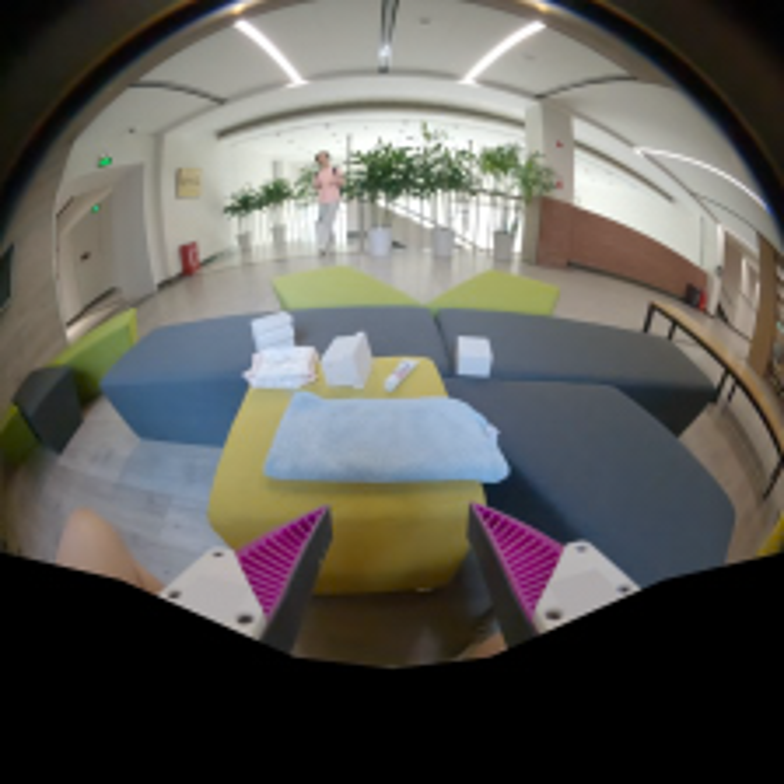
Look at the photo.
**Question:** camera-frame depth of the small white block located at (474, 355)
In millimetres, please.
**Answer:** Somewhere near 719 millimetres.

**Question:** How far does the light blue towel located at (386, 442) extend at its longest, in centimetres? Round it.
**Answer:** close to 36 centimetres

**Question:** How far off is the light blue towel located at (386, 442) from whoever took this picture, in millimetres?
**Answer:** Roughly 464 millimetres.

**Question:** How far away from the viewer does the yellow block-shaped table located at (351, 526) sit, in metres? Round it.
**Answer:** The camera is 0.39 metres from the yellow block-shaped table located at (351, 526).

